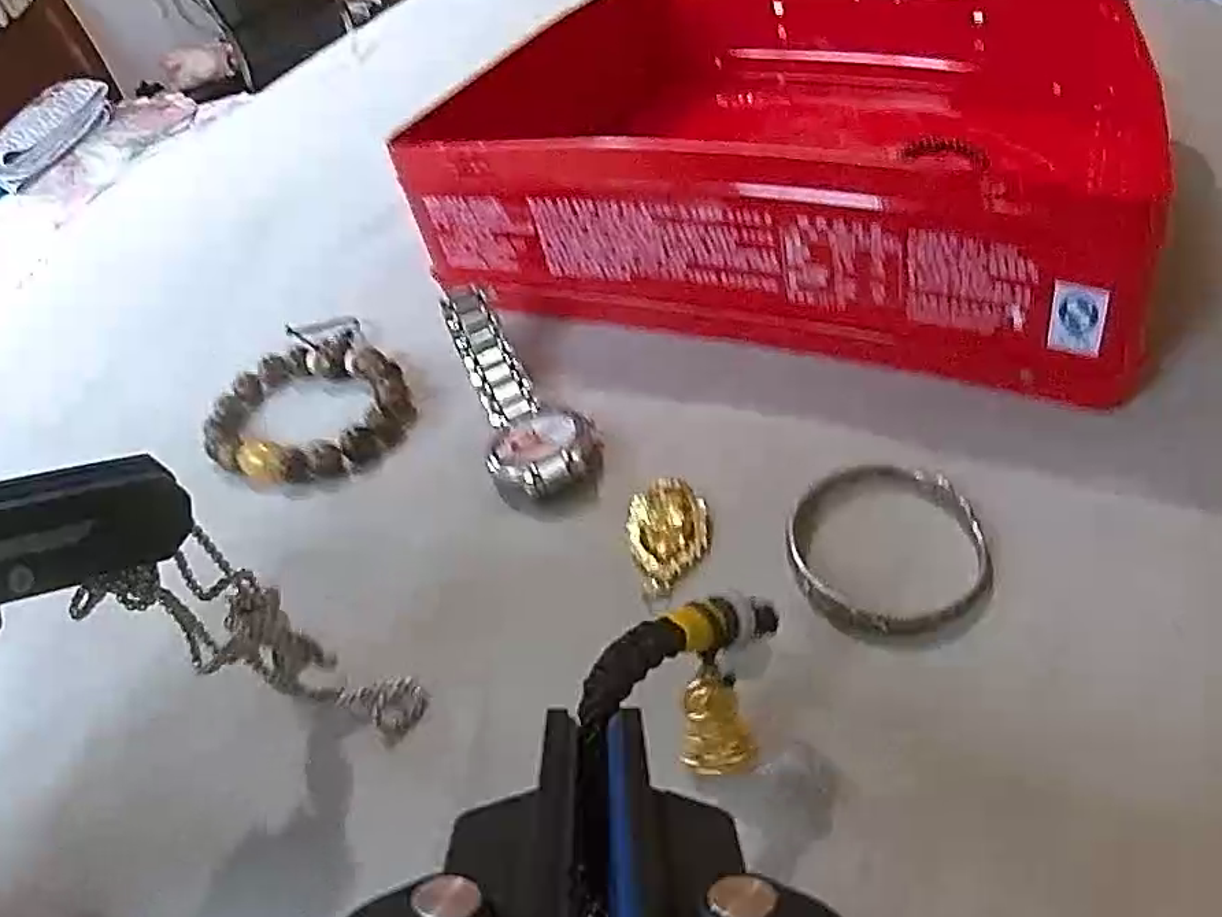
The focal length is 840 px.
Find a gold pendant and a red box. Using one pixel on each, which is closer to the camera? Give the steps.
Gold pendant: at (666, 521), depth ≈ 21.0 cm
Red box: at (887, 162), depth ≈ 18.8 cm
Compare the depths: 18.8 < 21.0
Answer: red box
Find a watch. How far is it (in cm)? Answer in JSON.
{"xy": [544, 454], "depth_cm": 23.3}
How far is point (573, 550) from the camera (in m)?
0.22
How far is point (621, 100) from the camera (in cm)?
37.8
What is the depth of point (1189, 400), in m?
0.20
